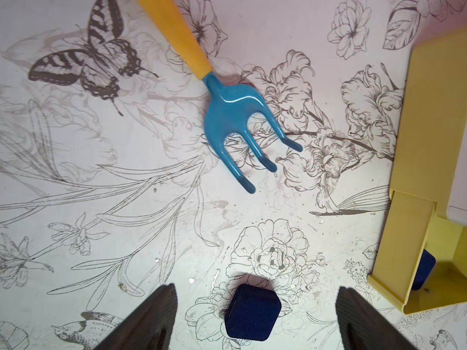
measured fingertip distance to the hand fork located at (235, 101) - 16.7 cm
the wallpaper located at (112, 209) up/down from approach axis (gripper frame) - down by 2.5 cm
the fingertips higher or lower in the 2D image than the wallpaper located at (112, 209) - lower
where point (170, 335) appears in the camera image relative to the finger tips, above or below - below
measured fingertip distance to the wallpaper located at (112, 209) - 17.7 cm
